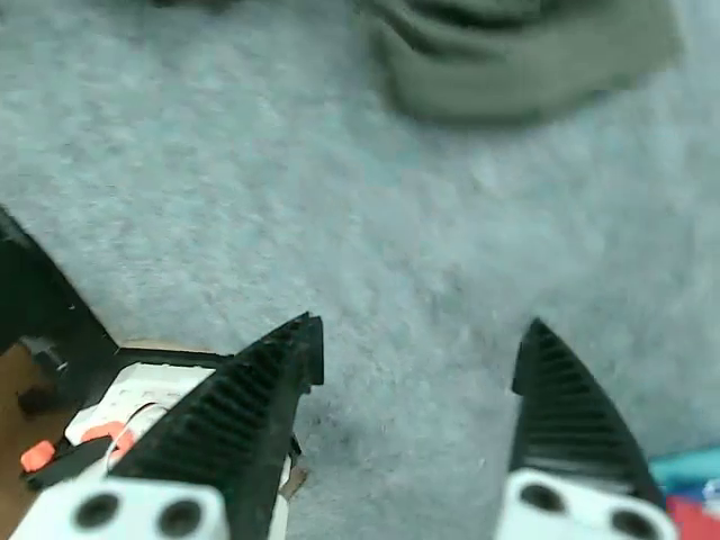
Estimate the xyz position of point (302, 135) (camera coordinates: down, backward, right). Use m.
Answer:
(-0.053, -0.210, -0.021)

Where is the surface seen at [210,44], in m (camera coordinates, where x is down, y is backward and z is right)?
(-0.085, -0.198, -0.055)

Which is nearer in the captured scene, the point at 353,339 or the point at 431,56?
the point at 431,56

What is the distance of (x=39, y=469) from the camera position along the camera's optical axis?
235mm

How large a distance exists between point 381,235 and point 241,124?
7.6 cm

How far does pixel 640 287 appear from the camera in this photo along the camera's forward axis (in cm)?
23.7

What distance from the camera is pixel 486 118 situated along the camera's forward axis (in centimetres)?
20.8

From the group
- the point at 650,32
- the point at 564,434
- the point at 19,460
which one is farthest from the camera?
the point at 19,460

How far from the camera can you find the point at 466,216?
0.22m

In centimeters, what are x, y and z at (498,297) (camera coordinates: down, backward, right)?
(1.6, -23.9, 6.8)

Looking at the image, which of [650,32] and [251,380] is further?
[650,32]

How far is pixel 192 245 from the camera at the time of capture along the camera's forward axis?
0.23m

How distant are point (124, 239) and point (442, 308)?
0.484 ft

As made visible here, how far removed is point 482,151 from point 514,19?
0.163ft

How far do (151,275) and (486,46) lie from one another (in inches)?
6.79

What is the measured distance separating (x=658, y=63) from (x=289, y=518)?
28.6 centimetres

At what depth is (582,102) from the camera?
0.21 meters

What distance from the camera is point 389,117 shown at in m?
0.21

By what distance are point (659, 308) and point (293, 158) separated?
183mm

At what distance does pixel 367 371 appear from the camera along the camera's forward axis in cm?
25.4

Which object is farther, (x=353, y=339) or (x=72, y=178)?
(x=353, y=339)

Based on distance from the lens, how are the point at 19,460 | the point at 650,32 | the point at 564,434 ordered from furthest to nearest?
the point at 19,460
the point at 650,32
the point at 564,434

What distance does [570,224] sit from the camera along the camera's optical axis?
0.23 metres
